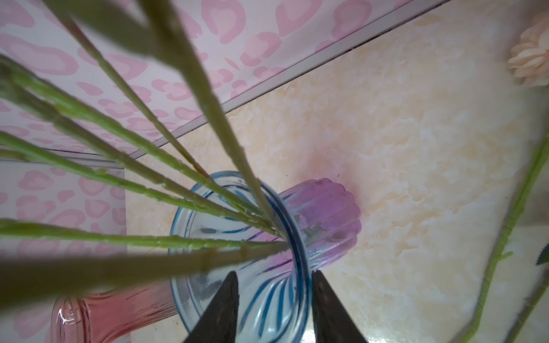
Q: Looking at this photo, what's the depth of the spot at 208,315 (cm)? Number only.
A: 6.7
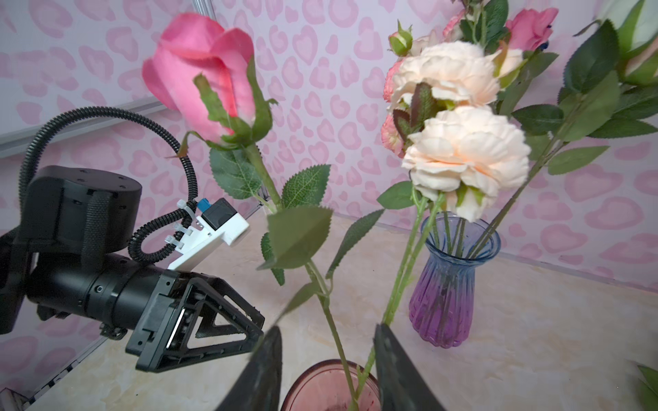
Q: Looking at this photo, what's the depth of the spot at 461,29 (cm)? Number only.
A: 32.3
